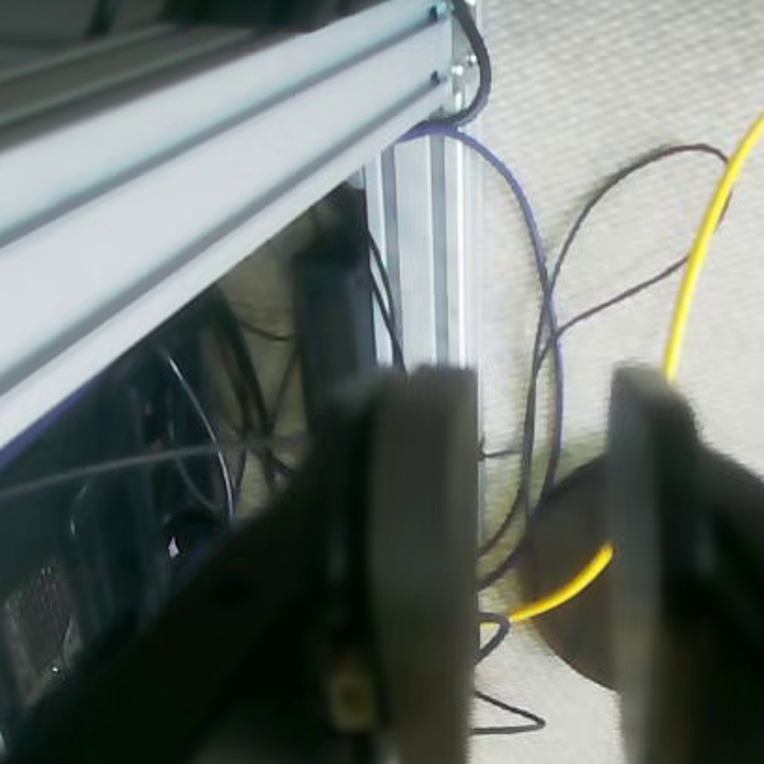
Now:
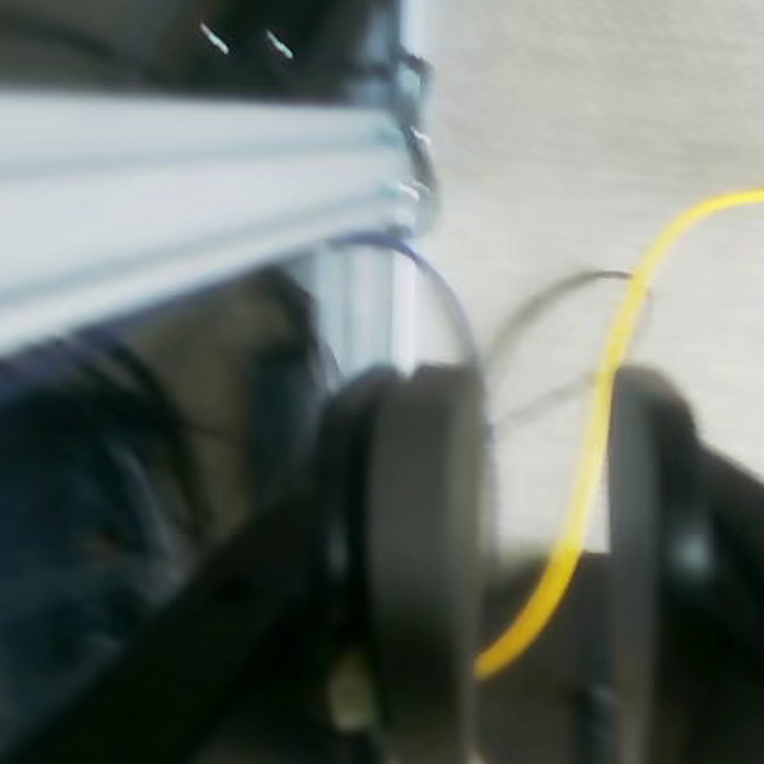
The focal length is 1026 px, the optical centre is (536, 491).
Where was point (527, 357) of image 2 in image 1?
[598, 242]
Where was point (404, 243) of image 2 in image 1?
[454, 127]
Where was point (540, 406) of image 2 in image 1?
[611, 298]
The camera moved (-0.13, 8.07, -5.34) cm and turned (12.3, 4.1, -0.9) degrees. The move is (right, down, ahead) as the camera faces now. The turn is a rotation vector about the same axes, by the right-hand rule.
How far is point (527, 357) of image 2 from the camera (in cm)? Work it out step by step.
Match in image 1: (598, 242)
Lens distortion: small
With the camera's turn undone = (598, 242) rotated by (-12.3, -4.1, 0.9) degrees = (526, 468)
Parallax in y = 468 - 357 = 111 px
Pixels from centre = 468 - 491 = -23 px
Depth = (focal length * move down - pixels from centre * move ahead) / parallax = (1026 * 8.07 - (-23) * (-5.34)) / 111 = (8279.82 - 122.82) / 111 = 8157 / 111 = 73.5 cm
